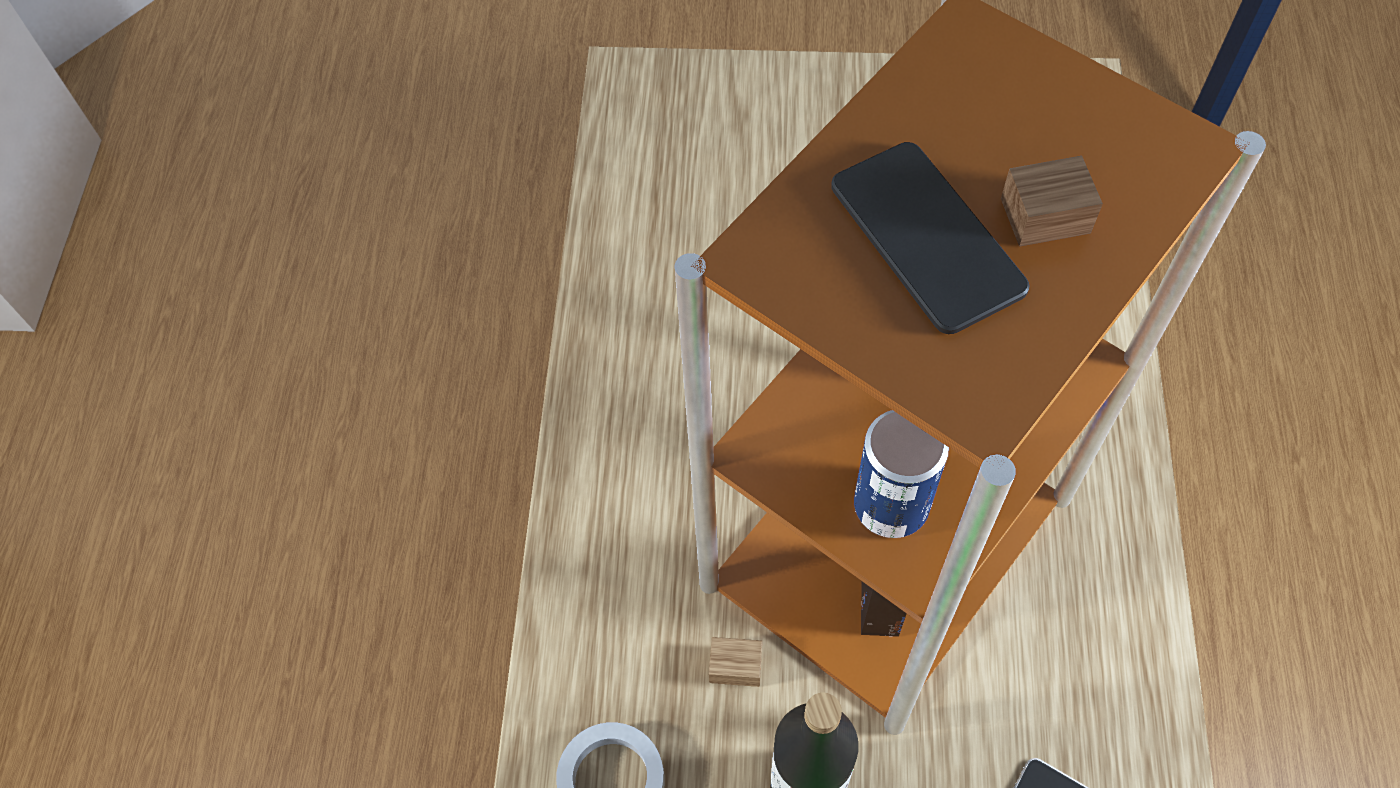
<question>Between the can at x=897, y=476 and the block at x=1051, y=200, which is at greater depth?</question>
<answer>the can</answer>
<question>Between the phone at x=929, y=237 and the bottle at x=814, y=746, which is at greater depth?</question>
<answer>the bottle</answer>
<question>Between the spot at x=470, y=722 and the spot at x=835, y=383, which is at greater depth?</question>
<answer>the spot at x=470, y=722</answer>
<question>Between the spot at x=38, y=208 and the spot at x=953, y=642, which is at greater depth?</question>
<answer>the spot at x=38, y=208</answer>
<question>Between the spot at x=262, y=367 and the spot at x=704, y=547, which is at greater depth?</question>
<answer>the spot at x=262, y=367</answer>
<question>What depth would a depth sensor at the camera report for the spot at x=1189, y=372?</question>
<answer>8.0 feet</answer>
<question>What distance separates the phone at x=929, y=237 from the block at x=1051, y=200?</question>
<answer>0.3 feet</answer>
